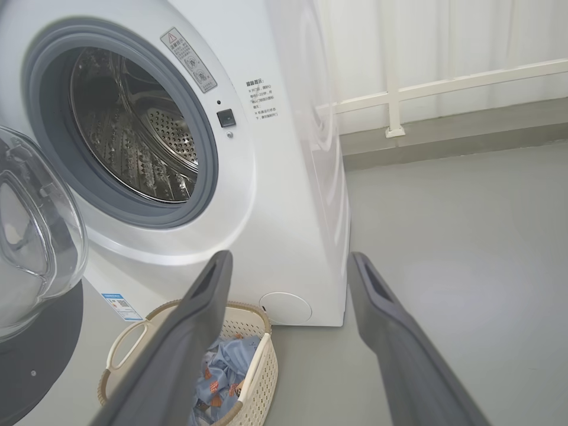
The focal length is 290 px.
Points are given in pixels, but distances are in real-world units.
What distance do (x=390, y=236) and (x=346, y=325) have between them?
0.305 m

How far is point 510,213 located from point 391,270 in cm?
35.3

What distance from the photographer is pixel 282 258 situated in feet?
1.635

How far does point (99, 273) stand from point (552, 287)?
924 millimetres

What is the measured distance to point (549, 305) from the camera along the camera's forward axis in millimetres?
518

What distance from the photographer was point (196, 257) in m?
0.559

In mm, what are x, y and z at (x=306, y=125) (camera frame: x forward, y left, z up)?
(392, -30, 116)

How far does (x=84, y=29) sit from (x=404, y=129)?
3.497 feet

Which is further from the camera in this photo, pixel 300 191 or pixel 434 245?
pixel 434 245

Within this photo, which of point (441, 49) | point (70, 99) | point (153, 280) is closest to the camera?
point (70, 99)

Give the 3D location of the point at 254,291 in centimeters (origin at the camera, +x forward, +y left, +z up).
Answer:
(56.6, 5.8, -15.3)

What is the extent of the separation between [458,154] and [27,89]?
117.2 centimetres

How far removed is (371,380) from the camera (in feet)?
1.616

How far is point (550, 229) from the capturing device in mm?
662

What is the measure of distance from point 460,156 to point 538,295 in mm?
617

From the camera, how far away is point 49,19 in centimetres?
36.0

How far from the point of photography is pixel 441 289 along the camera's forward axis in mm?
610

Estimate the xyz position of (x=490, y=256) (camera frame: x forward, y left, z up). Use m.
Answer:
(0.645, -0.458, -0.097)

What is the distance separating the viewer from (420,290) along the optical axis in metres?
0.620

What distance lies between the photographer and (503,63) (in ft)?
3.116

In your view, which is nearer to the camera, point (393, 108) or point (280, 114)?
point (280, 114)

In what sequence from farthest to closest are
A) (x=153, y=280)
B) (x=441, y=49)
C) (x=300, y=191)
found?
(x=441, y=49) > (x=153, y=280) > (x=300, y=191)

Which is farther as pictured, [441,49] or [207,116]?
[441,49]
